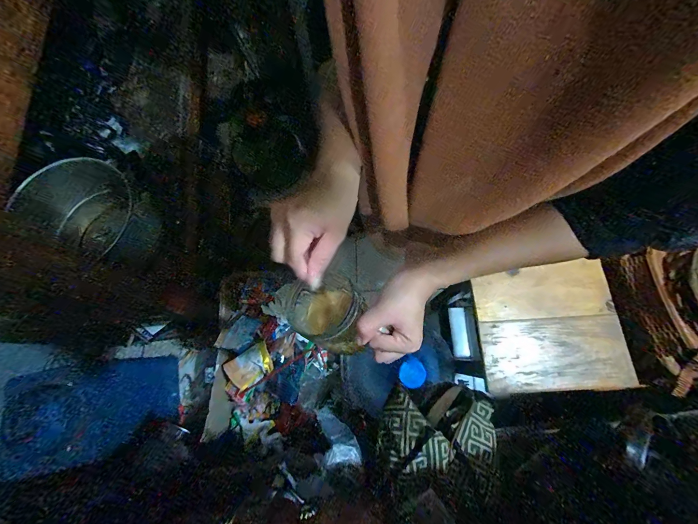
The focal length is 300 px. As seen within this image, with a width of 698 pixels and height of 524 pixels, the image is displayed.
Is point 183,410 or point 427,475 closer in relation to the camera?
point 427,475

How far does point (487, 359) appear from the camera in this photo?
604mm

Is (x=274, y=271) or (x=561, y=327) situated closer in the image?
(x=561, y=327)

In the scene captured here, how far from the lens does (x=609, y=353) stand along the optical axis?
0.599m

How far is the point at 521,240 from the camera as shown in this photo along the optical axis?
301 millimetres

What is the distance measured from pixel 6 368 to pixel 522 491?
1.210 m

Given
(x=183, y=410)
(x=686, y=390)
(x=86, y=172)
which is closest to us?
(x=686, y=390)

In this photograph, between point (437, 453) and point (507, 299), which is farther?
point (507, 299)

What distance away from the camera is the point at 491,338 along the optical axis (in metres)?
0.615

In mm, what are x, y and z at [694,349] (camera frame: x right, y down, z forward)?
(648, 165, 561)

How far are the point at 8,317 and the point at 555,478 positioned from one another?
1.207 m

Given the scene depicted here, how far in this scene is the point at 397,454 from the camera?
51.4 centimetres

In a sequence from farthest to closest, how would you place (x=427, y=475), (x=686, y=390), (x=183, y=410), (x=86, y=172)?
(x=183, y=410)
(x=86, y=172)
(x=686, y=390)
(x=427, y=475)

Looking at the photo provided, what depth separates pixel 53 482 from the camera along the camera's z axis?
75.8 cm

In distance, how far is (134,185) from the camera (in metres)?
0.780

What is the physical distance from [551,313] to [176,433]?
111.2 centimetres

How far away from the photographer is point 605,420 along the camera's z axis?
0.563 m

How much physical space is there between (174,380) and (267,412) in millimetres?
435

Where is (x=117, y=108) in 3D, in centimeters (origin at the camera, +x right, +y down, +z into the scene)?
(-60.5, -40.1, 78.3)

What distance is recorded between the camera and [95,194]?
0.705 meters

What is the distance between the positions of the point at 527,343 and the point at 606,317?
0.180 m

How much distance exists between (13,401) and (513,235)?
1.165 metres

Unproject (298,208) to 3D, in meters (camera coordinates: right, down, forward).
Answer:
(-0.043, -0.046, 0.256)
